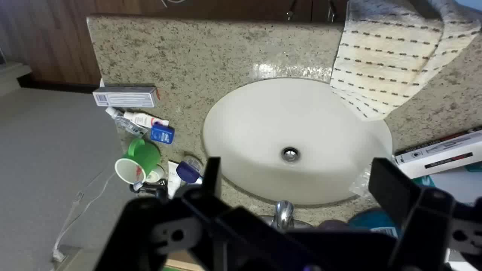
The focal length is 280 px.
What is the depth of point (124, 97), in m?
0.602
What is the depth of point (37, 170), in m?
1.179
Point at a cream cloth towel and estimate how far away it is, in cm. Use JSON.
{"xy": [391, 71], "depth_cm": 46.1}
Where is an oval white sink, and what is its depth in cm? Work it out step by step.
Position in the image: (256, 124)
Edges: (202, 127), (392, 154)
Apparent size = sqrt((392 - 202)^2 + (154 - 127)^2) = 192 px
Physical size: about 41.4 cm
Distance = focal length * physical size / apparent size = 280 * 41.4 / 192 = 60.4 cm
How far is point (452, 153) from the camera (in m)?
0.494
